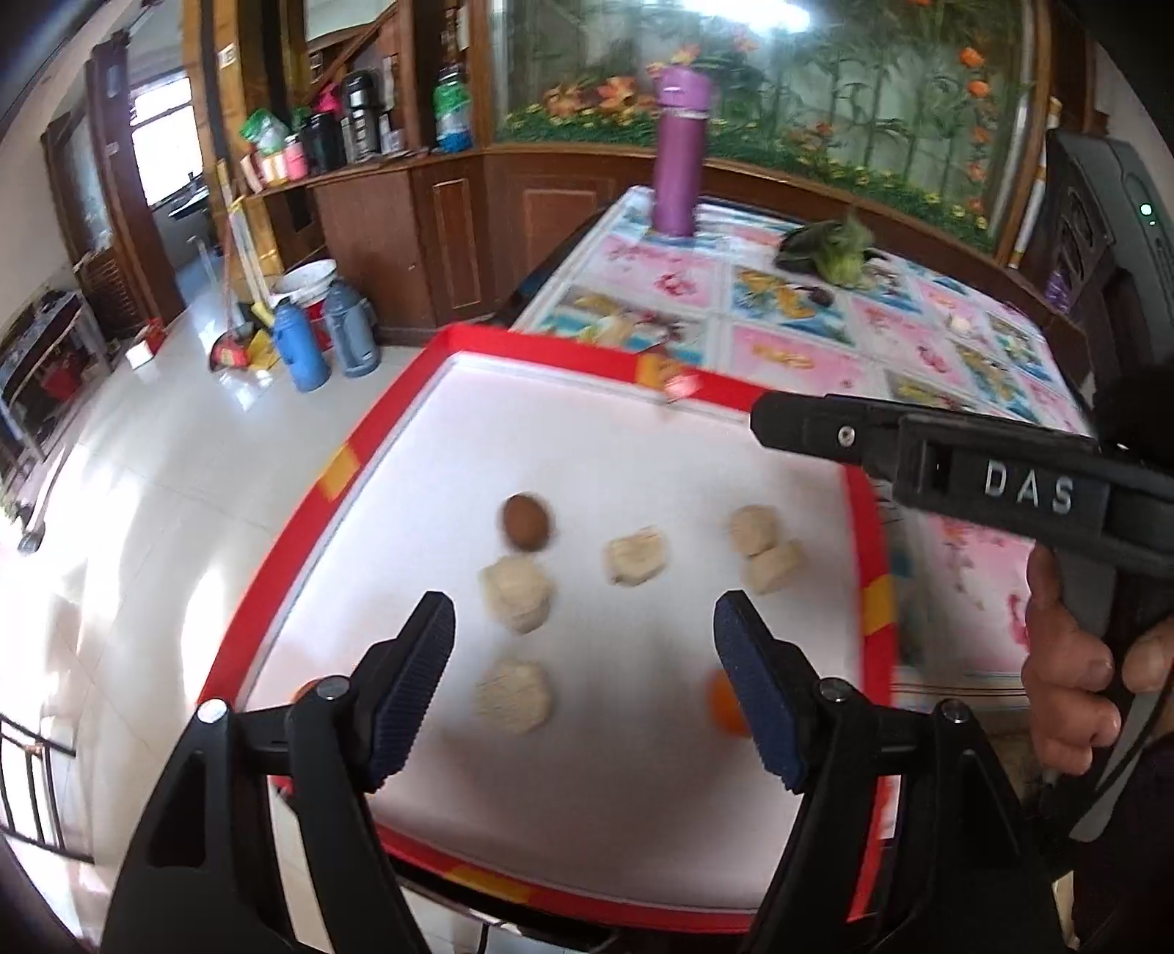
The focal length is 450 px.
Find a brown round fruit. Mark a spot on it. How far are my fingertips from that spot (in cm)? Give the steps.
Where the fingertips would meet: at (581, 601), depth: about 13.1 cm
Brown round fruit: at (523, 514), depth: about 18.6 cm
Forward = object depth - fingertip depth = 18.6 - 13.1 = 5.5 cm
Right of the fingertips: about -2.4 cm
Down from the fingertips: about -2.2 cm
Distance = sqrt(forward^2 + right^2 + down^2) = sqrt(5.5^2 + (-2.4)^2 + (-2.2)^2) = 6.4 cm
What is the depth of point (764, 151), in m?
0.995
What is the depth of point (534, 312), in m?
0.334
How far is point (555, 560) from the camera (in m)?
0.196
